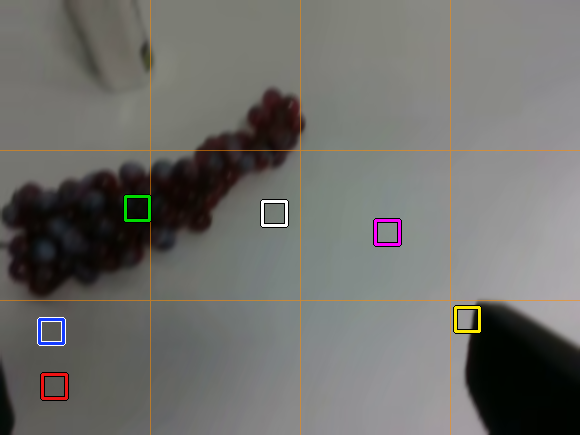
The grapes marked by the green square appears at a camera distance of 40.4cm.
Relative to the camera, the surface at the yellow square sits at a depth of 41.3cm.
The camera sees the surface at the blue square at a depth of 39.9cm.
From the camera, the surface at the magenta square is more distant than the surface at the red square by 6.7cm.
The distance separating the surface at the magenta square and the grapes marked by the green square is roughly 19.4cm.
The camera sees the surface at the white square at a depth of 45.3cm.
